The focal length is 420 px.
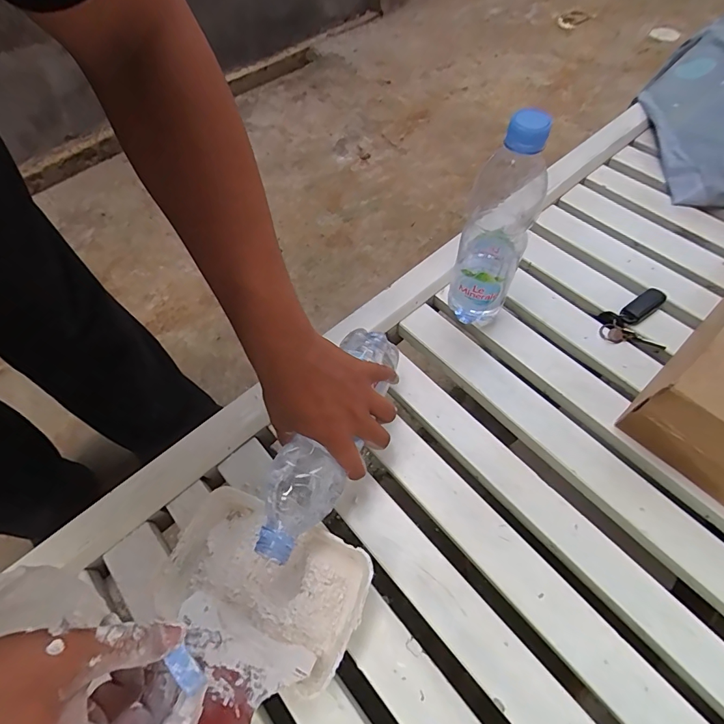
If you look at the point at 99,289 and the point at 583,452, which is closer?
the point at 583,452

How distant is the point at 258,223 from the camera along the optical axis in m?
0.295

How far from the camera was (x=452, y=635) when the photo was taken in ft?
1.193

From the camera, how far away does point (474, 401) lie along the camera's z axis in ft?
1.581

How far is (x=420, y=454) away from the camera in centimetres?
44.3

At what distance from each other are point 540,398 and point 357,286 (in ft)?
2.240

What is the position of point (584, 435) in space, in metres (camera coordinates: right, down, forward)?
(0.238, 0.079, 0.445)

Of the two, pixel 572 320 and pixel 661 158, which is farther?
pixel 661 158

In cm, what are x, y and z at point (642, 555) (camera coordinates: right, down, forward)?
(26.3, 18.1, 38.9)

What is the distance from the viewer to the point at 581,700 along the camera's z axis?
33.5 centimetres

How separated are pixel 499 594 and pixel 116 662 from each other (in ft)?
0.992

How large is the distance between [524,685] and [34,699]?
1.121 feet

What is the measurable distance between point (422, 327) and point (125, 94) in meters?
0.369

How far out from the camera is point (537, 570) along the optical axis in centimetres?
38.2

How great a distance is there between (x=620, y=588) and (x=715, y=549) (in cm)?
10.5

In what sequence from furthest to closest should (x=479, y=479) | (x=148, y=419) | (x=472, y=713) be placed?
(x=148, y=419)
(x=479, y=479)
(x=472, y=713)

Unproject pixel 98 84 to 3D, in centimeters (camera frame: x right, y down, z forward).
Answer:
(-16.0, -16.9, 25.3)

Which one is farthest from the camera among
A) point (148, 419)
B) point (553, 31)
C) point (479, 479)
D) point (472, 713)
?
point (553, 31)

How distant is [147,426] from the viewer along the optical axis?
66.7cm

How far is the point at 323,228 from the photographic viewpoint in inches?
46.78

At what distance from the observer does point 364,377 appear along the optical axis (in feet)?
1.208

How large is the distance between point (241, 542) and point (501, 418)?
29.8cm

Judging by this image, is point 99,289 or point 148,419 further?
point 148,419
